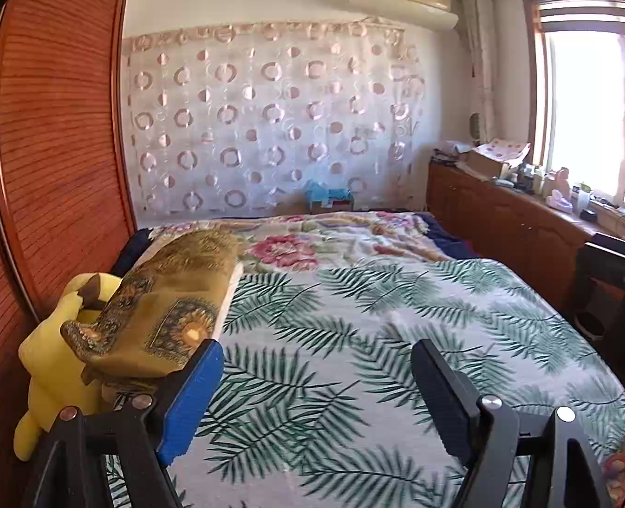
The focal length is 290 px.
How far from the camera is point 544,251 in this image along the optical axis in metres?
1.136

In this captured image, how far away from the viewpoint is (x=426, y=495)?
16.2 centimetres

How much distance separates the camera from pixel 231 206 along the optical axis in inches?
80.46

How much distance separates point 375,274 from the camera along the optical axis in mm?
484

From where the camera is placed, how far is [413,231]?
132.4 centimetres

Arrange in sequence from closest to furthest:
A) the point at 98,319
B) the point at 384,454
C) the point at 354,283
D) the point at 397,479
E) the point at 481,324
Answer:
1. the point at 397,479
2. the point at 384,454
3. the point at 98,319
4. the point at 481,324
5. the point at 354,283

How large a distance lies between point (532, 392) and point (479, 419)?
305mm

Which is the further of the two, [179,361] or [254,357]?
[254,357]

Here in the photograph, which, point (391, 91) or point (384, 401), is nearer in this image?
point (384, 401)

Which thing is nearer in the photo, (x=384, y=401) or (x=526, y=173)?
(x=384, y=401)

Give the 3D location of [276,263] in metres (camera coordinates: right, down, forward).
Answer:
(-0.133, 0.036, 1.048)

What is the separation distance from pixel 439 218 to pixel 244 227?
1559mm

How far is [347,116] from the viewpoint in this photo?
1899mm

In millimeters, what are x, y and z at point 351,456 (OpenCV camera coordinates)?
(34, 179, 207)

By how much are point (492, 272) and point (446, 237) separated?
86.1 centimetres

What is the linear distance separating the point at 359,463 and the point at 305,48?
7.094 feet

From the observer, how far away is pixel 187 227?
1295mm

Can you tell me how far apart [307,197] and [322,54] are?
108.6cm

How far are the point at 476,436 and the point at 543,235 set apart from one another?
1.587 m

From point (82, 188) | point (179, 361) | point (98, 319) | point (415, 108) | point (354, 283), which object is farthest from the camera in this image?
point (415, 108)

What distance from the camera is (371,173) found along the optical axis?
2.102 metres

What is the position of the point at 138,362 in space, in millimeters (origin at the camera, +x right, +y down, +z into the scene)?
(-180, 109, 240)

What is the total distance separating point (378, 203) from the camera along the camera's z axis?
220.8cm
